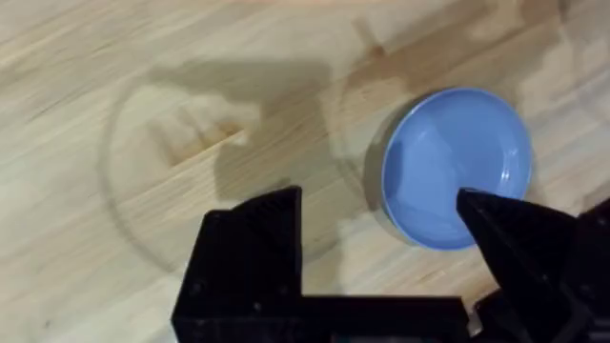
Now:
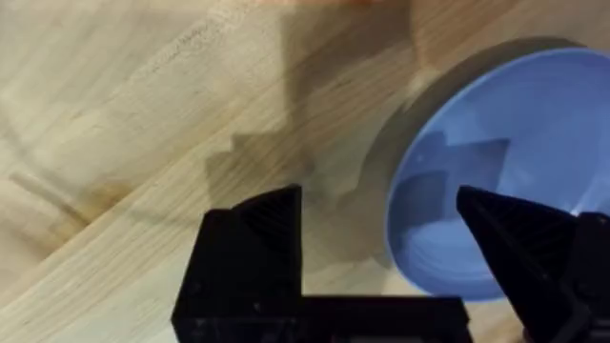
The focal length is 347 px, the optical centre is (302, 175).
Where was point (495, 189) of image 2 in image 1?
[447, 169]
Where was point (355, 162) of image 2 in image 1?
[367, 139]
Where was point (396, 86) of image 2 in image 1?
[392, 98]
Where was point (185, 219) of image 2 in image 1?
[264, 156]
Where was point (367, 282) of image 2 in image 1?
[367, 229]
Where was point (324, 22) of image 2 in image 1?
[359, 59]
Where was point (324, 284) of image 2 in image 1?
[340, 224]
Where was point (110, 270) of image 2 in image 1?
[209, 183]
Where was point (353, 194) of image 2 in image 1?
[364, 160]
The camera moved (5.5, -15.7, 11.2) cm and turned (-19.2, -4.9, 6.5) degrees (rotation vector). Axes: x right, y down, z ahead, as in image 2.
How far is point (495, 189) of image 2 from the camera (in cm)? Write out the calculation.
Same point in image 1: (447, 169)
Lens distortion: small
With the camera's turn undone = (447, 169) rotated by (19.2, 4.9, -6.5) degrees = (487, 24)
Shift in y = 24 - 189 = -165 px
Pixels from centre = 24 - 175 = -151 px
Depth = (focal length * move down - pixels from centre * move ahead) / shift = (347 * (-15.7) - (-151) * 11.2) / (-165) = (-5447.9 - (-1691.2)) / (-165) = -3756.7 / (-165) = 22.8 cm
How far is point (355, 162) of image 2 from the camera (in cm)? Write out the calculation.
Same point in image 1: (367, 139)
Lens distortion: small
With the camera's turn undone = (367, 139) rotated by (19.2, 4.9, -6.5) degrees = (395, 0)
Shift in y = 0 - 162 = -162 px
Pixels from centre = 0 - 175 = -175 px
Depth = (focal length * move down - pixels from centre * move ahead) / shift = (347 * (-15.7) - (-175) * 11.2) / (-162) = (-5447.9 - (-1960)) / (-162) = -3487.9 / (-162) = 21.5 cm
